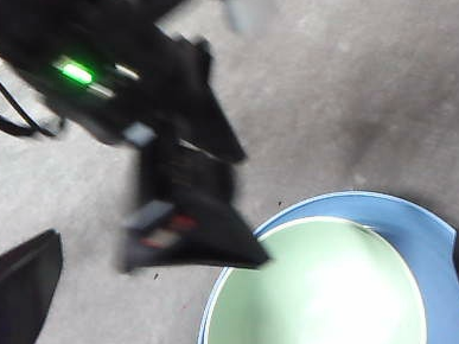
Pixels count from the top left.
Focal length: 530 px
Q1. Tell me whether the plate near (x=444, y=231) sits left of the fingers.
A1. no

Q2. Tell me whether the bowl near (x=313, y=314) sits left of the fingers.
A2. no

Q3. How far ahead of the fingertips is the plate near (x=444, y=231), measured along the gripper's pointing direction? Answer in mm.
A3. 189 millimeters along the approach axis.

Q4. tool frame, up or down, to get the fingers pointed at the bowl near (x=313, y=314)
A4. In gripper coordinates, the vertical direction toward the bowl near (x=313, y=314) is down.

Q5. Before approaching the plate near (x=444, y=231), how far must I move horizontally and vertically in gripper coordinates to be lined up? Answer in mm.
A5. The gripper should go 119 millimeters to the right and 121 millimeters down.

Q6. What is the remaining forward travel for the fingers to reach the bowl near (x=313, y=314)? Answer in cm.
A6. Approx. 18.8 centimeters.

